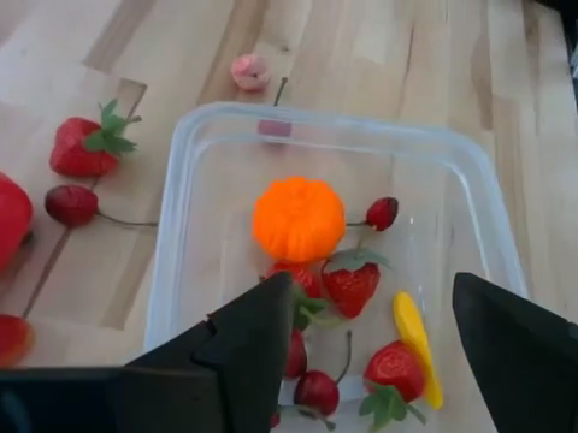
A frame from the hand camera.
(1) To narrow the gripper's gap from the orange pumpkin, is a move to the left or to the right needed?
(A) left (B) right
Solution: (A) left
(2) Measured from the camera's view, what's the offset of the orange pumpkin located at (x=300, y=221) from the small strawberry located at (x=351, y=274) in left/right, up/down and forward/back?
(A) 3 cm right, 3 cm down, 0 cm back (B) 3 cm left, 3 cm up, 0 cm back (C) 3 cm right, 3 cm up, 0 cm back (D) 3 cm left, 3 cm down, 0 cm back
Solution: (B) 3 cm left, 3 cm up, 0 cm back
